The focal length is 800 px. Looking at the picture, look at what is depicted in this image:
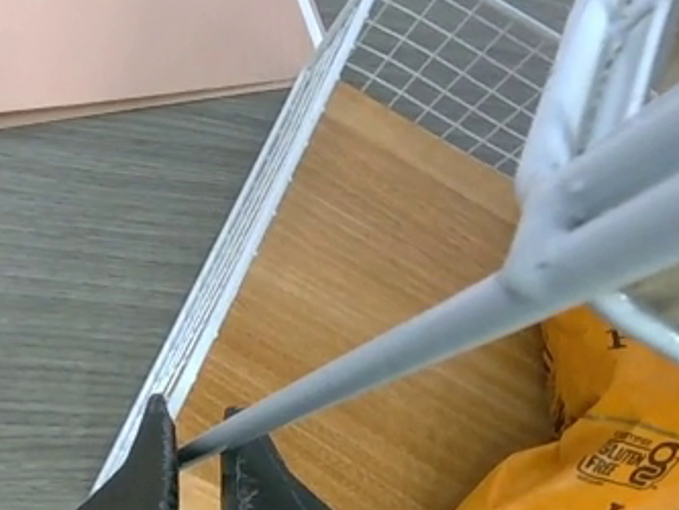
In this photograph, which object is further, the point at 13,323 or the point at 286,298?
the point at 286,298

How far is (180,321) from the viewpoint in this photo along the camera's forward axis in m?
0.277

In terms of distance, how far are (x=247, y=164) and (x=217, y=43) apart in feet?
0.165

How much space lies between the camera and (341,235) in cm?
30.9

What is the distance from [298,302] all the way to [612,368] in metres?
0.106

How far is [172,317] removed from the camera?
0.919ft

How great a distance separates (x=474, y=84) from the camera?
342 millimetres

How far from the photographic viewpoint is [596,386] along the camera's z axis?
0.905 ft

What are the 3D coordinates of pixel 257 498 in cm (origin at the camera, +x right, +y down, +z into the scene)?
(-1.0, 3.0, 9.7)

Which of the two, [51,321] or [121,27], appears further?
[121,27]

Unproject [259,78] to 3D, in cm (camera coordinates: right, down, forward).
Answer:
(-3.2, -7.0, 32.4)

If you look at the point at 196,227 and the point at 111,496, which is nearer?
the point at 111,496

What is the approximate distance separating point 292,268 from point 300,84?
7.0 centimetres

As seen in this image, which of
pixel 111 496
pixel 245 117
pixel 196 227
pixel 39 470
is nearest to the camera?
pixel 111 496

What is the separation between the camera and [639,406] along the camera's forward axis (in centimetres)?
25.4

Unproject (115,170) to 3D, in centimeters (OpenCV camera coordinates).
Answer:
(-8.2, -3.1, 29.0)

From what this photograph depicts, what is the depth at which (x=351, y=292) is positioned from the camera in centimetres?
30.2

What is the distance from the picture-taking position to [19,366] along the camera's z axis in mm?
253

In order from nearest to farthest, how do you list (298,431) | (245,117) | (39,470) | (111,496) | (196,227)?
(111,496) → (39,470) → (298,431) → (196,227) → (245,117)

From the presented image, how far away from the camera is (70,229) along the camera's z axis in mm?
276

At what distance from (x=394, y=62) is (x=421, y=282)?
0.088 meters

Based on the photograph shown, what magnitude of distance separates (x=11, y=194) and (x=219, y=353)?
0.302 ft

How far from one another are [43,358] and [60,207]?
0.055 m
